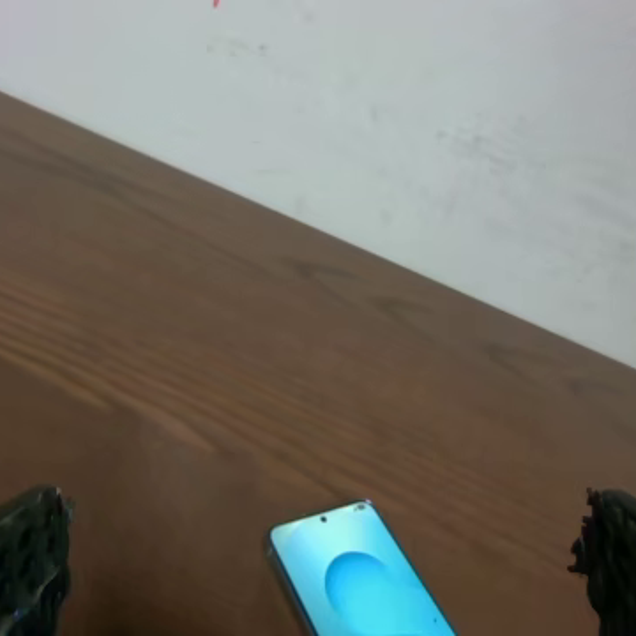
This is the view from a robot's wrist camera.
| the phone distance from fingertips | 20 centimeters |
